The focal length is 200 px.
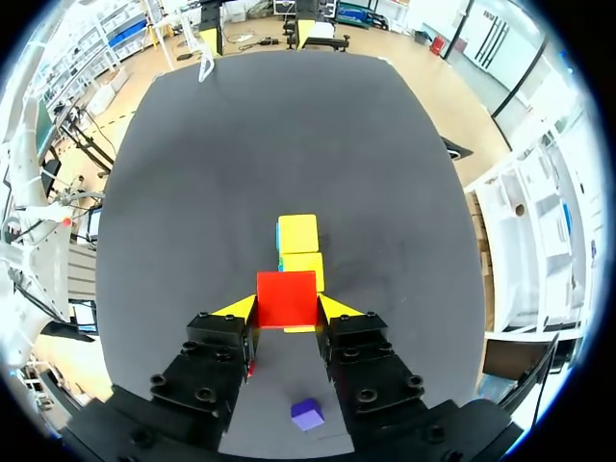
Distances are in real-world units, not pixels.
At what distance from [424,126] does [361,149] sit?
189 mm

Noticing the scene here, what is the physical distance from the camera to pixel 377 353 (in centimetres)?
6.2

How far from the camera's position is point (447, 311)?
8.59 inches

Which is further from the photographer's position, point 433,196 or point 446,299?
point 433,196

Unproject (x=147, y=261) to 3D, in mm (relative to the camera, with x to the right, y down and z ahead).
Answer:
(-210, 53, 232)

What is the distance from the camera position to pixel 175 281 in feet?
0.743

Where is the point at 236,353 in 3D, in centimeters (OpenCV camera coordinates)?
(-2.3, 5.0, 6.4)

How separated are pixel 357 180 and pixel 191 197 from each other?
238 mm

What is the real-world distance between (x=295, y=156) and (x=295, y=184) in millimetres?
47

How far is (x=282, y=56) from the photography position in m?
0.381

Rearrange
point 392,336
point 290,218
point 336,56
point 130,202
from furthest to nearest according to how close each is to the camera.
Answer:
point 336,56 > point 130,202 > point 392,336 > point 290,218

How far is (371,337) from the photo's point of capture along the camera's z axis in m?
0.070

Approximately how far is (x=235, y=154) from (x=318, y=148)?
0.407 feet

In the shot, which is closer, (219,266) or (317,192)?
(219,266)

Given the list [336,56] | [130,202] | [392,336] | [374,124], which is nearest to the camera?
[392,336]

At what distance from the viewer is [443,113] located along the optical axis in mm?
1341

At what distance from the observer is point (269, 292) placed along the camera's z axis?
10.9 centimetres

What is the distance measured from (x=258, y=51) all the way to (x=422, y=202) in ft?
1.755

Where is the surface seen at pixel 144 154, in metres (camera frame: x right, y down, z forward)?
(-0.278, -0.129, 0.285)

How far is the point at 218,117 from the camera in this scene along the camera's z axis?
0.308m

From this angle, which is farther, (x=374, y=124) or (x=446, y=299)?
(x=374, y=124)

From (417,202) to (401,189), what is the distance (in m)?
0.032

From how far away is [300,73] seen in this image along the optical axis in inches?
13.94
